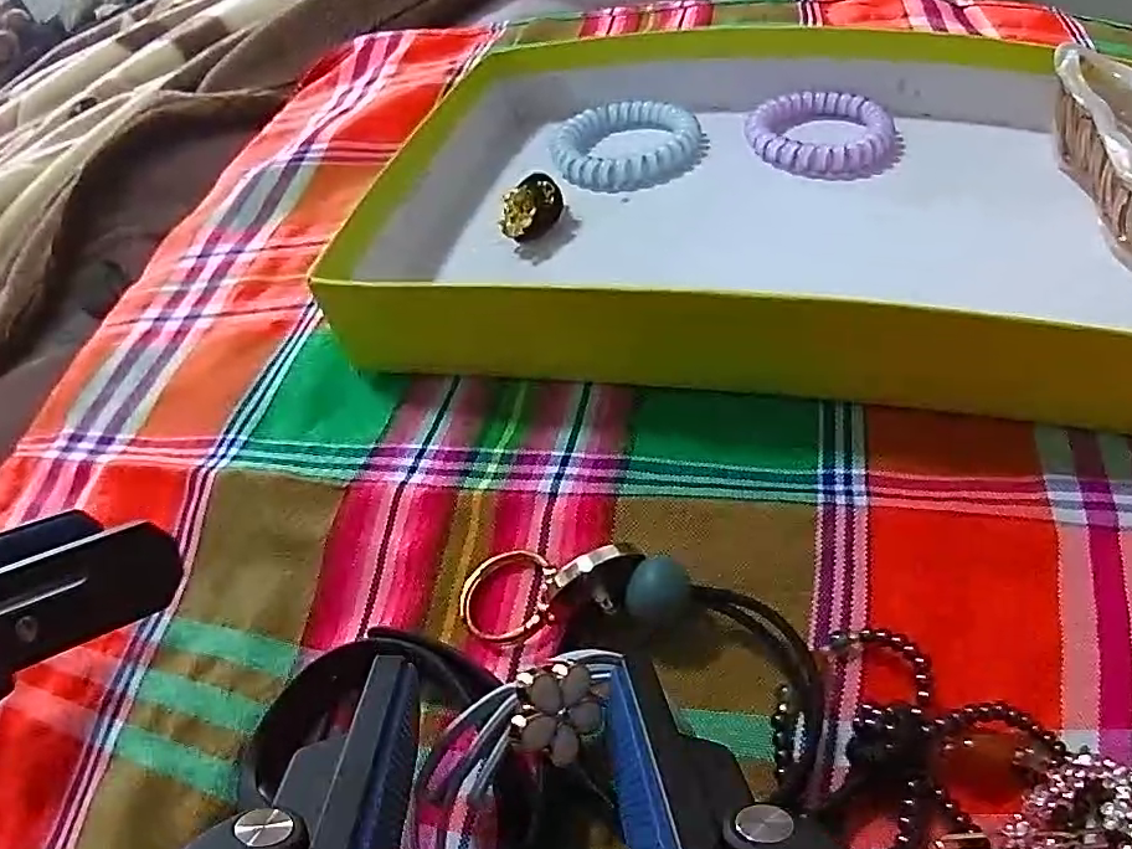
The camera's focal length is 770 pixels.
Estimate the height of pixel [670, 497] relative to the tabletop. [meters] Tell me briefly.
It's 0.000 meters up.

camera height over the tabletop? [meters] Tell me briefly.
The camera is at 0.134 meters.

